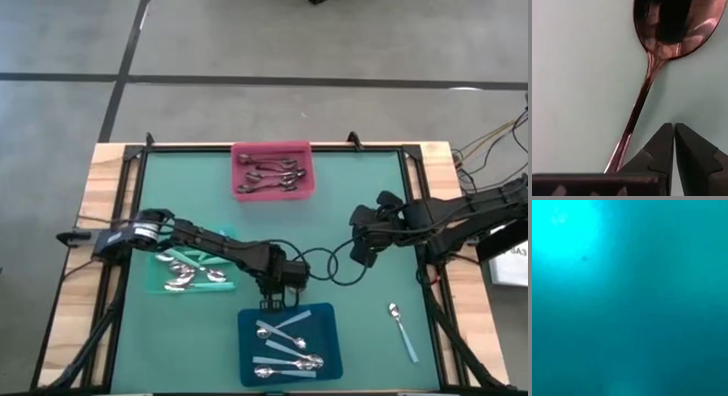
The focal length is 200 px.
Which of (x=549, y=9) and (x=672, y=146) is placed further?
(x=549, y=9)

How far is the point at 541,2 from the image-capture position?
103 millimetres

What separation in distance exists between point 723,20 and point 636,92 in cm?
5.8

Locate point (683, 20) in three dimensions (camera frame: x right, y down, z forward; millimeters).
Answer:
(26, -37, 94)

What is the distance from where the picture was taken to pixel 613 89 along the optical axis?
109mm

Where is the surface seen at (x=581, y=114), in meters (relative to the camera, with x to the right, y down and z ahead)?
(-0.026, 0.009, 0.114)

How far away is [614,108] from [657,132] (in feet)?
0.102

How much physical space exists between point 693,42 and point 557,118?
0.083m

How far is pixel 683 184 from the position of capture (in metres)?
0.085

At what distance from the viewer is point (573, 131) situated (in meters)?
0.117

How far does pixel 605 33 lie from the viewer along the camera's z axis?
4.06 inches

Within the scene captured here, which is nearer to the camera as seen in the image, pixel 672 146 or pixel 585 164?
pixel 672 146

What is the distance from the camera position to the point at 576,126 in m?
0.116

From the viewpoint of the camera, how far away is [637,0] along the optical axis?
9.4cm

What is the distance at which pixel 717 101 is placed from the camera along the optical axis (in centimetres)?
10.5

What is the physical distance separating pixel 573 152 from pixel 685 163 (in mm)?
68

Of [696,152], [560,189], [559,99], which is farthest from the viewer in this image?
[559,99]

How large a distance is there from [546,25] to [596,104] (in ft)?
0.152

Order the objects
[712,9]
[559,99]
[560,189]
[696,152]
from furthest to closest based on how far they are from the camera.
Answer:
1. [559,99]
2. [712,9]
3. [696,152]
4. [560,189]

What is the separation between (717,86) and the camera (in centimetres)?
10.3

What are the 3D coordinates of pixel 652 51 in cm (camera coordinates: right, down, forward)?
(1.1, -2.3, 10.0)
